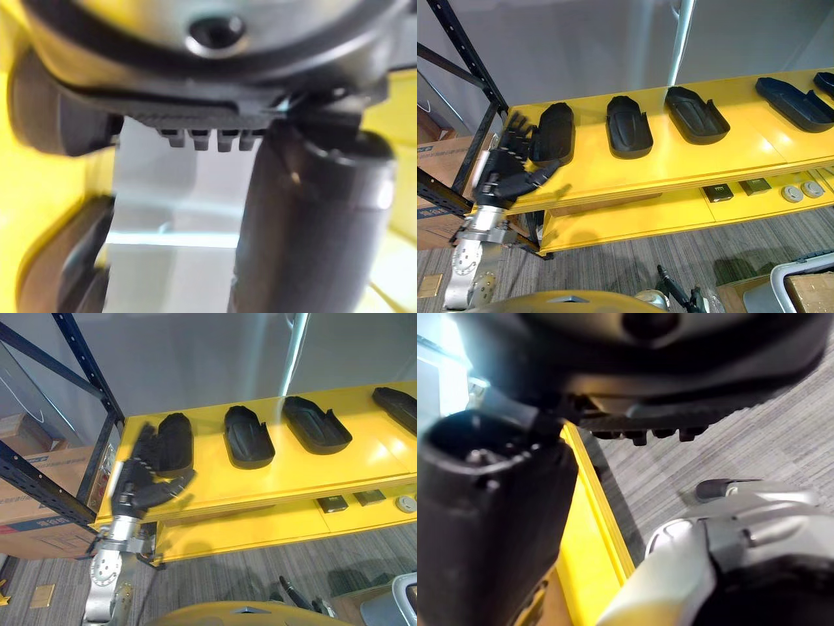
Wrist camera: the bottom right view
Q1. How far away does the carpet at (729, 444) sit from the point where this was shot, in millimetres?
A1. 578 mm.

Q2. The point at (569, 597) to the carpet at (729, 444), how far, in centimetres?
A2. 62.0 cm.

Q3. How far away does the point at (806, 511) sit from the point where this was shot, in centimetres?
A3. 11.6 cm.

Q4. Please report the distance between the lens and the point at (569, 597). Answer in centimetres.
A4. 53.0 cm.

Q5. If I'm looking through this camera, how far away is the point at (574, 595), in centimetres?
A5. 52.3 cm.

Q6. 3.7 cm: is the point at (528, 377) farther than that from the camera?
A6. Yes.

